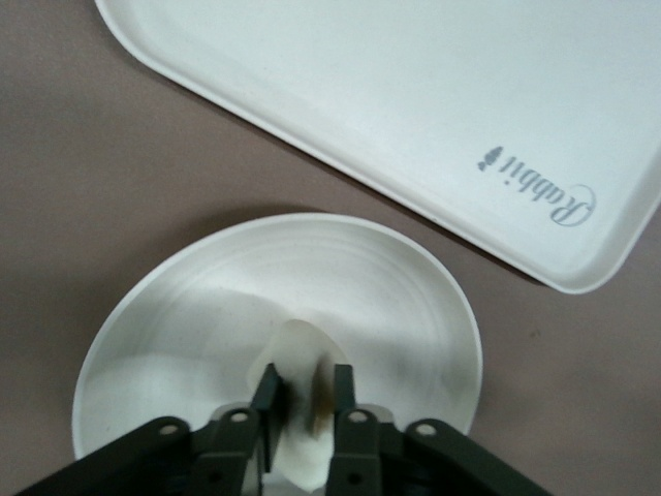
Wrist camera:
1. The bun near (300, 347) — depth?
By my estimate, the bun near (300, 347) is 161 mm from the camera.
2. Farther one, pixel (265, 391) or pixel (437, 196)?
Measured from the camera, the farther of pixel (265, 391) and pixel (437, 196) is pixel (437, 196).
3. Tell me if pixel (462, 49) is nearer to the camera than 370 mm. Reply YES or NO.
YES
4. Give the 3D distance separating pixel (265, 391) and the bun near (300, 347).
The segment joining pixel (265, 391) and the bun near (300, 347) has a length of 26 mm.
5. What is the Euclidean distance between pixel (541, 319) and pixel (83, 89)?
The estimated distance from pixel (83, 89) to pixel (541, 319) is 273 mm.
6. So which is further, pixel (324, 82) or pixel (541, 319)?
For pixel (324, 82) versus pixel (541, 319), the deeper object is pixel (541, 319).
